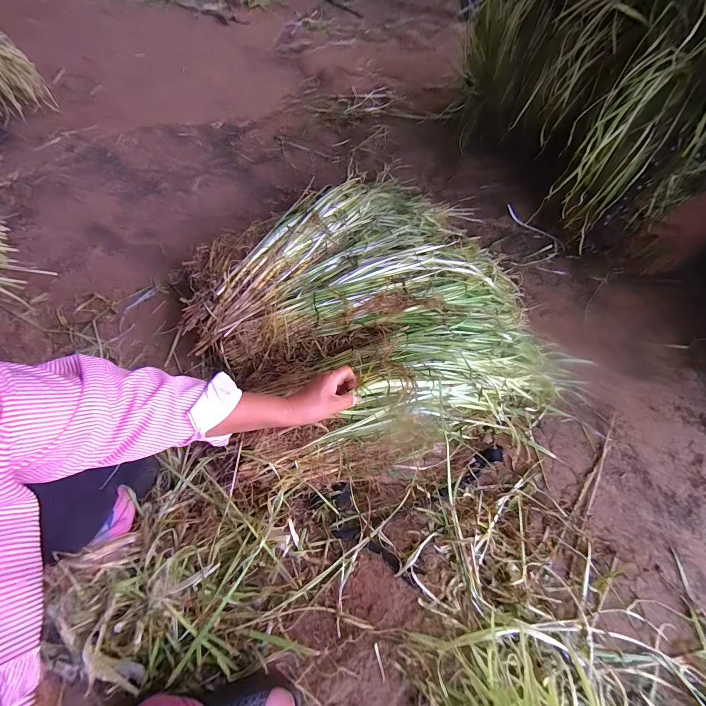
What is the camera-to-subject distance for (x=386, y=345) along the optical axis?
1.987 feet

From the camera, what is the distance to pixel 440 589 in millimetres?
517

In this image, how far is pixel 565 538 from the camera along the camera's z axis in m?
0.552

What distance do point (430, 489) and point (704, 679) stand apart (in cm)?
45.2

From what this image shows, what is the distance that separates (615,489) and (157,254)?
3.961 feet

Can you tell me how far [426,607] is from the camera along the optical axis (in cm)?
50.6

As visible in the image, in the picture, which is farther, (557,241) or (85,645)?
(557,241)

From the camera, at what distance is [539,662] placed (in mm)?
460

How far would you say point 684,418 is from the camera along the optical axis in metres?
0.642

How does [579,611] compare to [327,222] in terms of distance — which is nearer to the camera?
[579,611]

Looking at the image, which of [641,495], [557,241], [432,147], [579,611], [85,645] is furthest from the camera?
[432,147]

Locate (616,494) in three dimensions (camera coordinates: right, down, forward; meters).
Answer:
(0.492, 0.264, 0.588)

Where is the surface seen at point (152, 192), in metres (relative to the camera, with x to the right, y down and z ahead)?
(-0.643, -0.513, 1.006)

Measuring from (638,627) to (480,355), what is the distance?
488 mm

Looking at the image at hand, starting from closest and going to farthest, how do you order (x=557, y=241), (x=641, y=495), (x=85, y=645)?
(x=85, y=645) → (x=641, y=495) → (x=557, y=241)

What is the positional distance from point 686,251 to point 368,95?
112.4 centimetres

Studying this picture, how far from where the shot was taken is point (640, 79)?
530 millimetres

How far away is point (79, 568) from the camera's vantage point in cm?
45.8

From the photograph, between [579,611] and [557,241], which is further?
[557,241]

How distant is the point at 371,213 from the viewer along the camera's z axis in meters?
0.759

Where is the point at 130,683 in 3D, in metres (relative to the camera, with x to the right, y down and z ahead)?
(-0.314, 0.465, 0.444)

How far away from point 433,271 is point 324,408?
403mm

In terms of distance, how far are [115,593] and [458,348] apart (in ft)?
2.206
